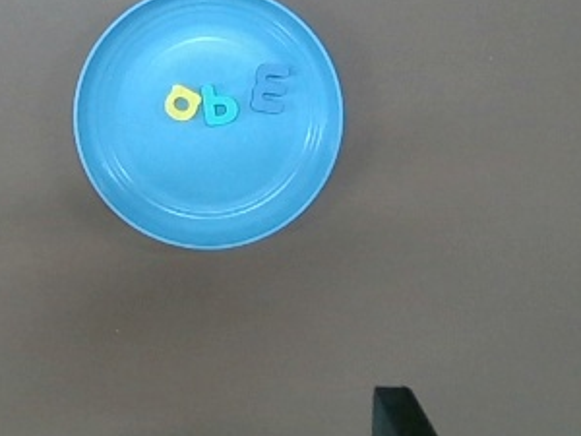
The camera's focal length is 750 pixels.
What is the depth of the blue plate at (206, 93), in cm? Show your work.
Real span ≈ 19.6 cm
Opposite edges: (74, 117), (341, 117)
Span in pixels = 341 - 74 = 267 px
Distance from the camera = focal length × real span / span in pixels = 750 × 19.6 / 267 = 55.1 cm
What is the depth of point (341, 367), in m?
0.607
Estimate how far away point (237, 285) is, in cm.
59.7
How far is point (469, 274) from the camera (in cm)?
59.8
